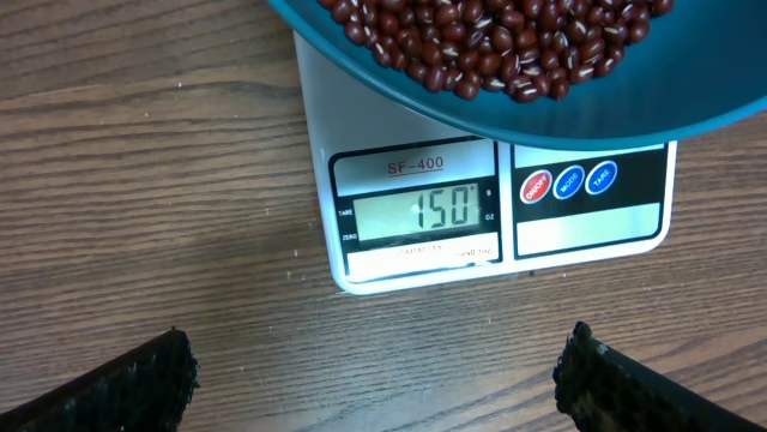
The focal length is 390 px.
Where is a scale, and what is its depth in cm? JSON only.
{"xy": [453, 205], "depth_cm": 16.3}
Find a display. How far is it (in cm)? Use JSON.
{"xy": [416, 211], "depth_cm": 16.2}
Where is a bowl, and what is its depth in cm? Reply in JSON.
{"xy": [686, 85], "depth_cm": 9.9}
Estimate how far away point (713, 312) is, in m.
0.198
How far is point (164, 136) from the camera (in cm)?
16.8
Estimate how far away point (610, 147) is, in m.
0.077
